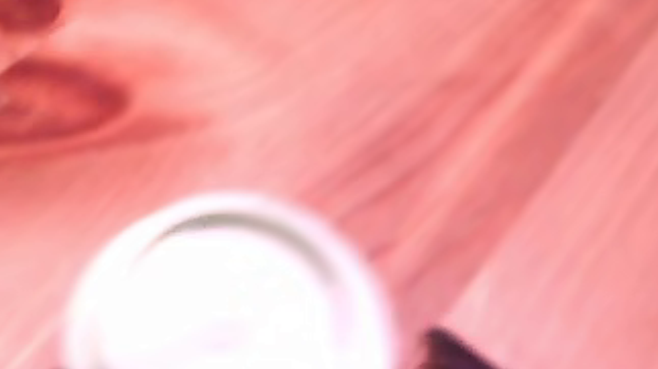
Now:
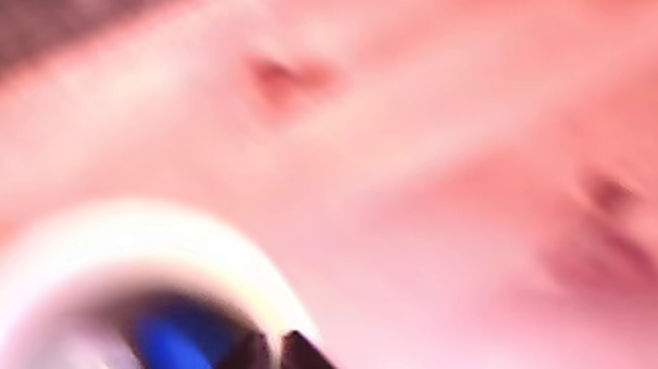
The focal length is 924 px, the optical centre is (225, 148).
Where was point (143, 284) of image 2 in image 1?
out of view
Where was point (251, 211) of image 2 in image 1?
out of view
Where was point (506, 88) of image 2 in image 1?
out of view
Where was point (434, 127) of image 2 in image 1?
out of view
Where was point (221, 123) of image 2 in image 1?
out of view
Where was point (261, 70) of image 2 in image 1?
out of view
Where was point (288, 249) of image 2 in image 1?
out of view
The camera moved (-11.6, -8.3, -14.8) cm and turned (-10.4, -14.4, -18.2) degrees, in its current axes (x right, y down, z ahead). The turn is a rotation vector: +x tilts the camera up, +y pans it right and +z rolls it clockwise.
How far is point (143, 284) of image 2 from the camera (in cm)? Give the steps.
Match in image 1: out of view, so can't triangulate
Depth by eye ≈ 24.9 cm
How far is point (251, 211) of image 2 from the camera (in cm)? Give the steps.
Match in image 1: out of view, so can't triangulate
Depth by eye ≈ 32.3 cm
